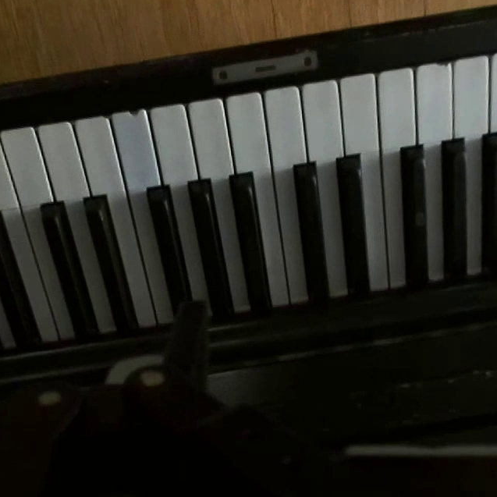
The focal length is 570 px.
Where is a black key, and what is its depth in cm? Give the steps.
Location: (243, 180)
Edge pixels: (240, 173), (261, 311)
Size in pixels = sqrt((261 - 240)^2 + (311 - 173)^2) = 140 px
Actual size: about 9.8 cm
Depth = focal length * actual size / size in pixels = 570 * 9.8 / 140 = 39.9 cm
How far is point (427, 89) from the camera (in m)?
0.356
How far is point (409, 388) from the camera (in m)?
0.332
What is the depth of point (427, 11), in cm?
105.6
